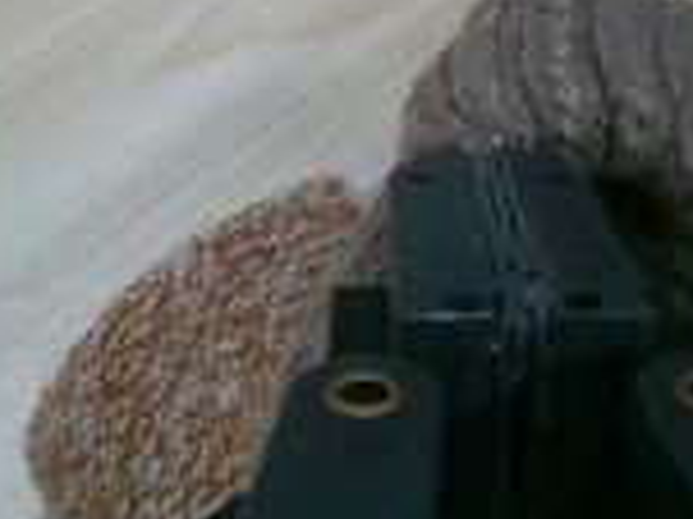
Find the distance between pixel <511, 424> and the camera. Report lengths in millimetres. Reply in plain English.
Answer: The camera is separated from pixel <511, 424> by 84 millimeters.
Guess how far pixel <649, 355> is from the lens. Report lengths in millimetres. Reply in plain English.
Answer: The depth of pixel <649, 355> is 81 millimeters.
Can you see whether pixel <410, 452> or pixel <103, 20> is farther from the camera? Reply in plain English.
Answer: Of pixel <410, 452> and pixel <103, 20>, the one farther from the camera is pixel <103, 20>.
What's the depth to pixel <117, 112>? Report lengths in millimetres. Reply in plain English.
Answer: Pixel <117, 112> appears at a camera distance of 183 millimeters.
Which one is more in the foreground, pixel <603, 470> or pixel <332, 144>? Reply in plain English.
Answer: In the comparison between pixel <603, 470> and pixel <332, 144>, the closer to the camera is pixel <603, 470>.
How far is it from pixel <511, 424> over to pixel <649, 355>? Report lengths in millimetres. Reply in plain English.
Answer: A string stretched from pixel <511, 424> to pixel <649, 355> would measure 13 millimeters.
